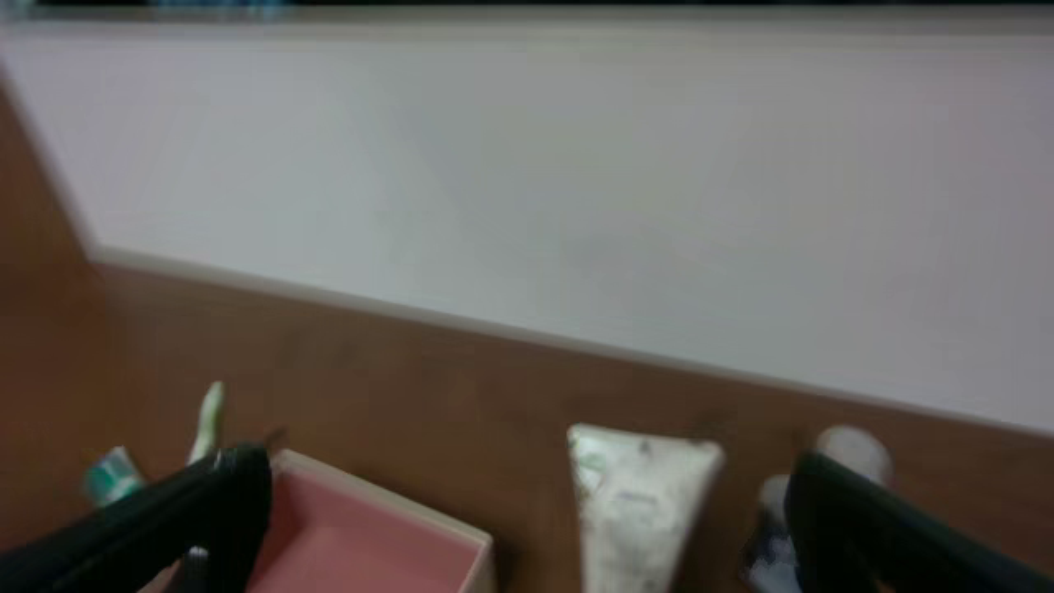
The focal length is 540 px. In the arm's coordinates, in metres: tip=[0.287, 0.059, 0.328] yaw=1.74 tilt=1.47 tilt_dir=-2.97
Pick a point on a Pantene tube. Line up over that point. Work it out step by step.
Pantene tube: at (646, 475)
Spot straight below the gripper: below the picture
Gap right in the picture ≈ 0.056 m
Gap up in the picture ≈ 0.130 m
Picture right, in the arm's axes = (cos(yaw), sin(yaw)) = (cos(1.74), sin(1.74)) = (-0.168, 0.986)
Picture up, in the arm's axes = (-sin(yaw), cos(yaw)) = (-0.986, -0.168)
Move = gap right × picture right + gap up × picture up = 0.056 × (-0.168, 0.986) + 0.130 × (-0.986, -0.168) = (-0.138, 0.033) m
Goal = tip + move = (0.287, 0.059) + (-0.138, 0.033) = (0.149, 0.092) m
Distance to move = √((-0.138)² + 0.033²) = 0.142 m
Lined up already (within 0.02 m)? 0.142 ≥ 0.02, so no
